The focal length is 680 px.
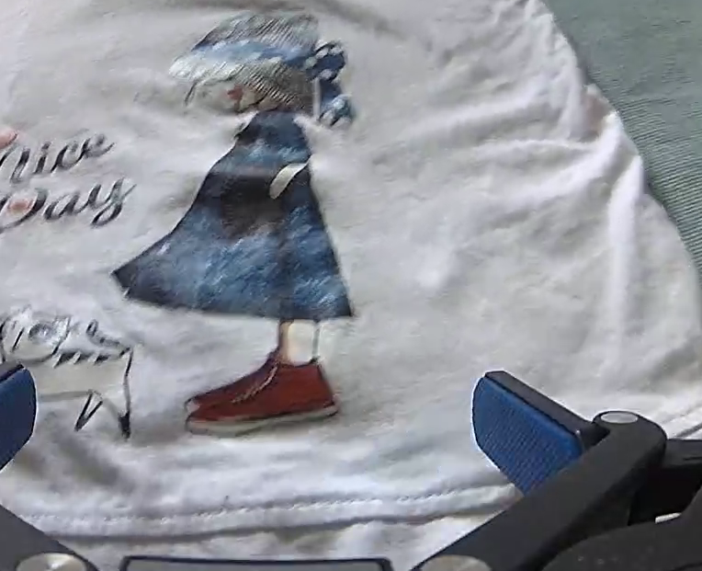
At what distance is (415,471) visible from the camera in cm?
18.8

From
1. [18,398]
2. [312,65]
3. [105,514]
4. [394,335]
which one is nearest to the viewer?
[18,398]

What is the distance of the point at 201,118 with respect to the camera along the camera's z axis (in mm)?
251

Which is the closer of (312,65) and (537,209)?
(537,209)

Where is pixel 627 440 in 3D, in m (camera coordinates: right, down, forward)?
(0.038, 0.022, 0.088)

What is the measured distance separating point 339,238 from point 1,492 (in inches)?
5.21

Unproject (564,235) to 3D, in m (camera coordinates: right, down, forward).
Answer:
(0.073, -0.016, 0.227)

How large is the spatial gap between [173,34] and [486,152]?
14.3cm

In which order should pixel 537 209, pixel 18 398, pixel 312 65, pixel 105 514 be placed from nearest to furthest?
pixel 18 398, pixel 105 514, pixel 537 209, pixel 312 65

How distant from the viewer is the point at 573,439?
100 millimetres

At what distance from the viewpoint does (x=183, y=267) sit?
21.5 centimetres

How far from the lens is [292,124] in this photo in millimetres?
252

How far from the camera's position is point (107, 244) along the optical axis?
0.218 metres

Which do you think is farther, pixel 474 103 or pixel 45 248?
pixel 474 103

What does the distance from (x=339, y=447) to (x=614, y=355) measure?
8.8 centimetres

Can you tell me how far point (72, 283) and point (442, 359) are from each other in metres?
0.119

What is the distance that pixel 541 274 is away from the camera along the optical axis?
21.8 centimetres

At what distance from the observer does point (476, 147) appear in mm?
250

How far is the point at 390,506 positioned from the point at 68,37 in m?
0.237

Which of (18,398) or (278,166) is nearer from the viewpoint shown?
(18,398)

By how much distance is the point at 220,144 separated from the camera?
0.245 meters

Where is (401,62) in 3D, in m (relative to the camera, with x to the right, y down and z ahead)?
(0.022, -0.091, 0.274)

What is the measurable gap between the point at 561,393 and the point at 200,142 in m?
0.153
